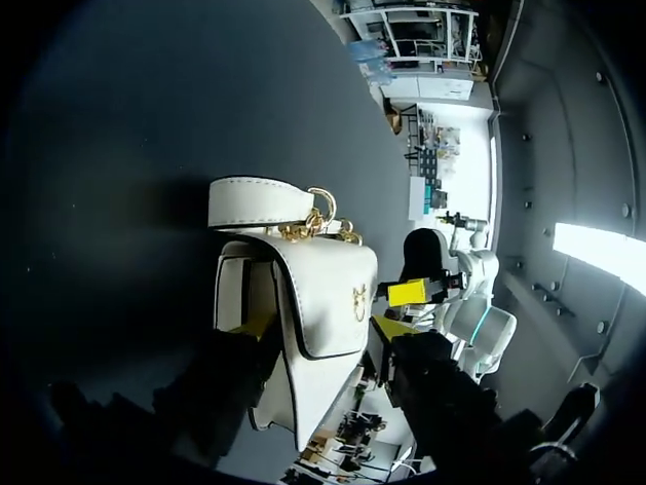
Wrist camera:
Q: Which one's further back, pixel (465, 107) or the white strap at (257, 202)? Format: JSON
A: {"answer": "pixel (465, 107)"}
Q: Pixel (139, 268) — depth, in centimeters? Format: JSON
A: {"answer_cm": 7.4}
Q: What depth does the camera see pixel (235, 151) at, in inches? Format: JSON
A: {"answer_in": 4.7}
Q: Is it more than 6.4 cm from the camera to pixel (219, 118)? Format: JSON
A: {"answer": true}
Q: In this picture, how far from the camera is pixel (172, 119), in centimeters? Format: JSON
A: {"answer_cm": 7.6}
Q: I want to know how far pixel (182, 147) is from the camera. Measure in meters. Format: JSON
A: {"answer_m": 0.086}
